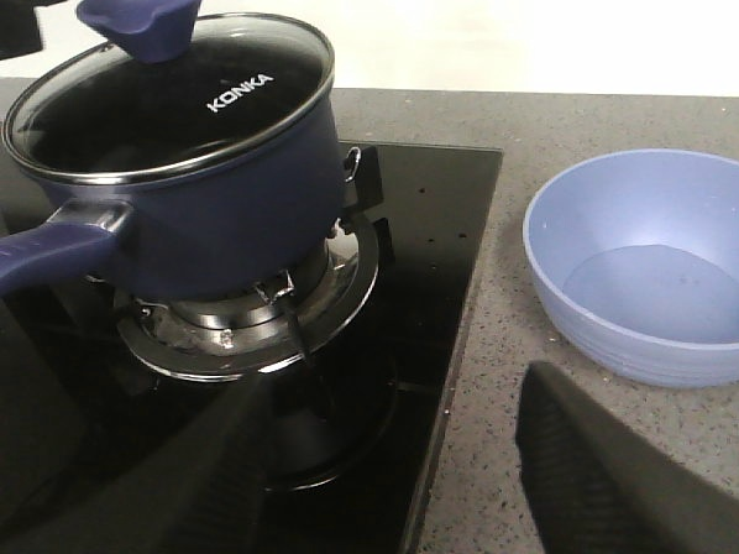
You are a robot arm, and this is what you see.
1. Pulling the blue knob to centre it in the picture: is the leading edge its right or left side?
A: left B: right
B
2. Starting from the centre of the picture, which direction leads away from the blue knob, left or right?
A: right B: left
A
